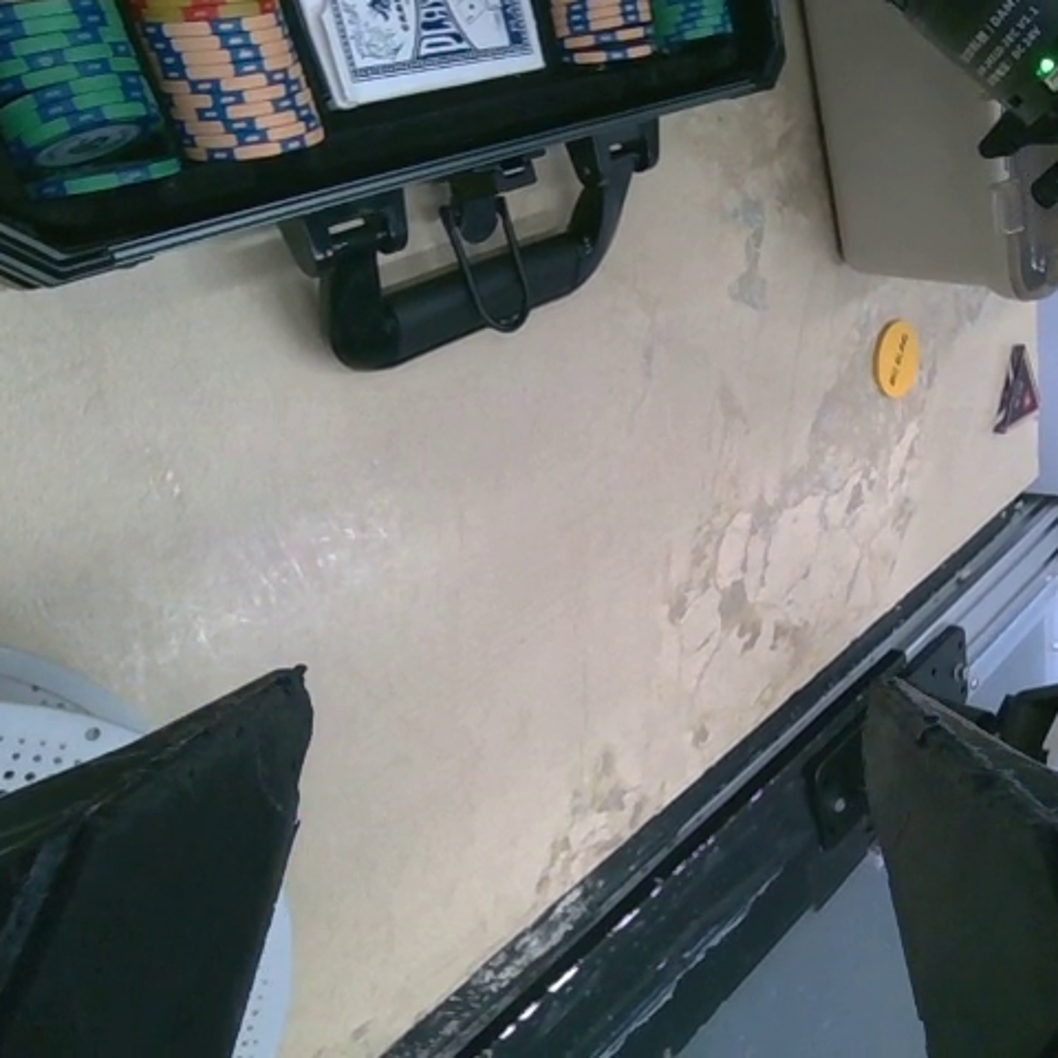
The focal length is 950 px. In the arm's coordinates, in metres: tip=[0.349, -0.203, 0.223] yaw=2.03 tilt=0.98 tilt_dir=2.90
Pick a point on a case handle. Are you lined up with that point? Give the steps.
Case handle: at (386, 325)
Spot straight below the gripper: (140, 538)
Error right in the image: about 0.074 m
Error up in the image: about 0.068 m
Image right, in the arm's axes = (cos(yaw), sin(yaw)) = (cos(2.03), sin(2.03)) = (-0.443, 0.896)
Image up, in the arm's axes = (-sin(yaw), cos(yaw)) = (-0.896, -0.443)
Move = error right * image right + error up * image up = 0.074 * (-0.443, 0.896) + 0.068 * (-0.896, -0.443) = (-0.094, 0.036) m
Target = tip + move = (0.349, -0.203) + (-0.094, 0.036) = (0.255, -0.167) m
Distance to move = sqrt((-0.094)^2 + 0.036^2) = 0.101 m
Lined up (within 0.02 m)? 0.101 >= 0.02, so no
